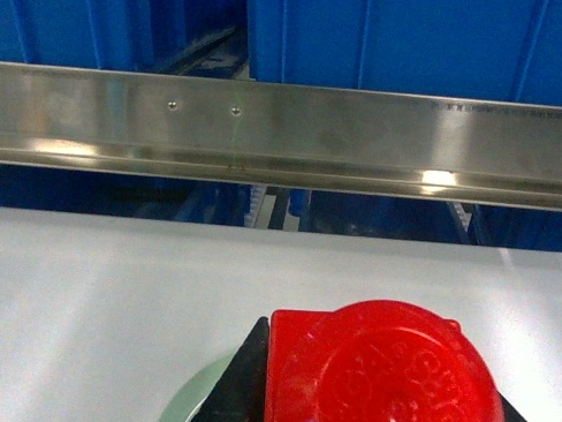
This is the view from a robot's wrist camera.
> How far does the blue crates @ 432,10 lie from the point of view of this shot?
36.2cm
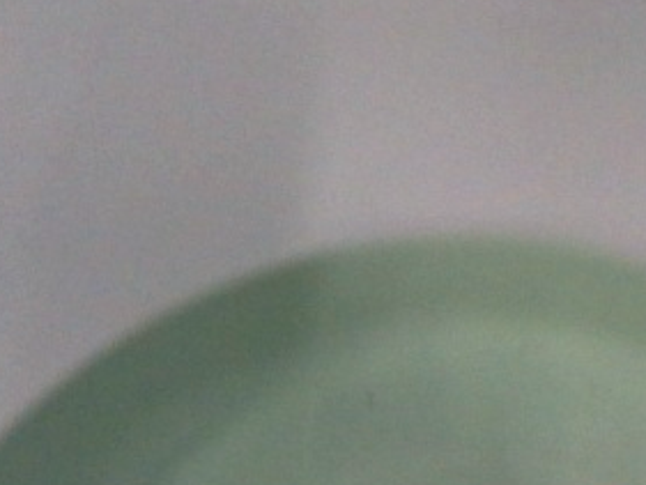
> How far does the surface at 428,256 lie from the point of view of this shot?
18.1cm
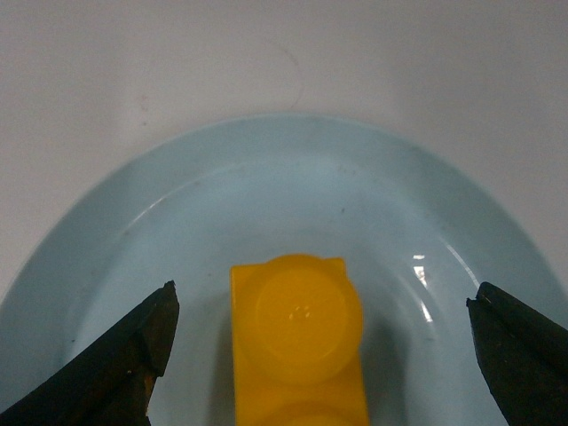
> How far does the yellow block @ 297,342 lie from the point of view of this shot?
7.4cm
